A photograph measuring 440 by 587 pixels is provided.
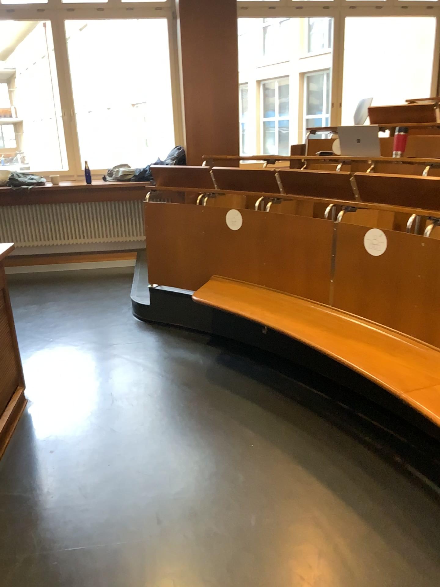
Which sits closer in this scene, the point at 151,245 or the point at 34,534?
the point at 34,534

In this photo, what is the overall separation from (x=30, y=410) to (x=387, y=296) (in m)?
2.06

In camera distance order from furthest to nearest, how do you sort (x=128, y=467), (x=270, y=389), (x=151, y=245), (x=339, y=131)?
(x=151, y=245) → (x=339, y=131) → (x=270, y=389) → (x=128, y=467)

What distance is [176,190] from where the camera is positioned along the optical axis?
3664mm

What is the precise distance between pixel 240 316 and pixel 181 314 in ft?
2.69

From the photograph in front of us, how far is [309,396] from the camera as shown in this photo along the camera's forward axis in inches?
111

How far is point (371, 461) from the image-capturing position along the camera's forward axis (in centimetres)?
229

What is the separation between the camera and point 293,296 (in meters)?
3.06

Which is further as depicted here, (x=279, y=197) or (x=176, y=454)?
(x=279, y=197)

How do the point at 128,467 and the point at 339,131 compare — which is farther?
the point at 339,131

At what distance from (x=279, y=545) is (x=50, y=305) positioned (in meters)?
3.31

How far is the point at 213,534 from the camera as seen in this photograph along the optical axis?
190 cm

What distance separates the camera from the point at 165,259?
380 cm

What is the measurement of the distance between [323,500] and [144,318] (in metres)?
2.31

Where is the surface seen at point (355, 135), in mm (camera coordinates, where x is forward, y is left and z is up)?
(3484, -972, 1083)

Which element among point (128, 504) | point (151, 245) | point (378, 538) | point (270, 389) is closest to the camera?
point (378, 538)

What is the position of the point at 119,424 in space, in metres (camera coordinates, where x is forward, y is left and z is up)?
(2.63, 0.54, -0.74)

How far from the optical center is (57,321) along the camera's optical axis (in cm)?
411

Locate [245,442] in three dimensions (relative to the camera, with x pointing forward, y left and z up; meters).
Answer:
(2.45, -0.13, -0.78)

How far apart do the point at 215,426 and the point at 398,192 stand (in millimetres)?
1545

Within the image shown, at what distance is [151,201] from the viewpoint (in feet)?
12.4

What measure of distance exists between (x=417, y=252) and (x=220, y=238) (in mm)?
1475

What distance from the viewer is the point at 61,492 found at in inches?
84.4
